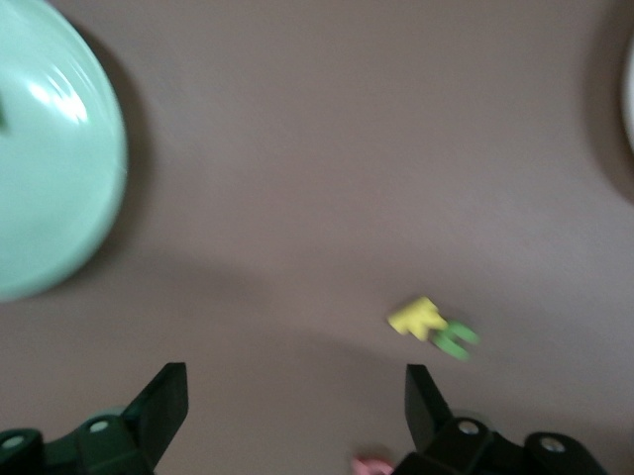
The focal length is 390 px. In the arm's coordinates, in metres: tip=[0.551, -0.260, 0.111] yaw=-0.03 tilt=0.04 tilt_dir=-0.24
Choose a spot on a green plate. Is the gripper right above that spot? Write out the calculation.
Green plate: pixel (62, 136)
Spot straight below the gripper: (300, 311)
Error right in the image ≈ -0.156 m
Error up in the image ≈ 0.126 m
Image right, in the arm's axes = (cos(yaw), sin(yaw)) = (cos(-0.03), sin(-0.03)) = (1.000, -0.030)
Image up, in the arm's axes = (-sin(yaw), cos(yaw)) = (0.030, 1.000)
Move = error right × image right + error up × image up = -0.156 × (1.000, -0.030) + 0.126 × (0.030, 1.000) = (-0.152, 0.131) m
Goal = tip + move = (0.551, -0.260) + (-0.152, 0.131) = (0.399, -0.129) m
Length of the move = √((-0.152)² + 0.131²) = 0.201 m
Lined up (within 0.02 m)? 0.201 ≥ 0.02, so no
